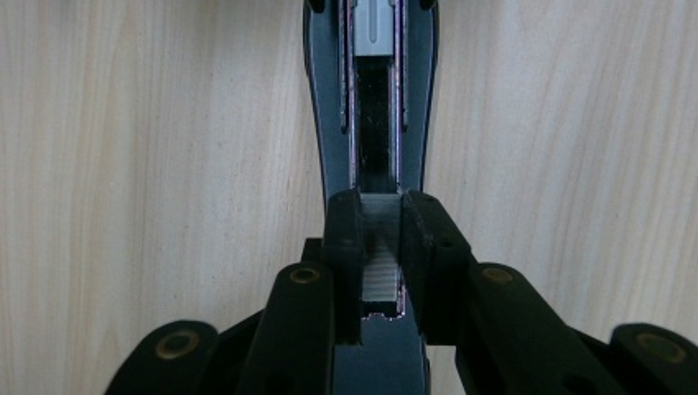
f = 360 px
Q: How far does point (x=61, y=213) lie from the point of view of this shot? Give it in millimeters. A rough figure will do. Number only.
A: 167
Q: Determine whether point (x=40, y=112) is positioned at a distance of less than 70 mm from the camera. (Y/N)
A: N
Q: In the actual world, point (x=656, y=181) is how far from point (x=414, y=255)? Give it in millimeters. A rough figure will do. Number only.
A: 138
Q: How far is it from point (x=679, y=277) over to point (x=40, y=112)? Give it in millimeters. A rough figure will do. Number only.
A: 298
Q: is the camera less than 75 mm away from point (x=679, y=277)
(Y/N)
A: N
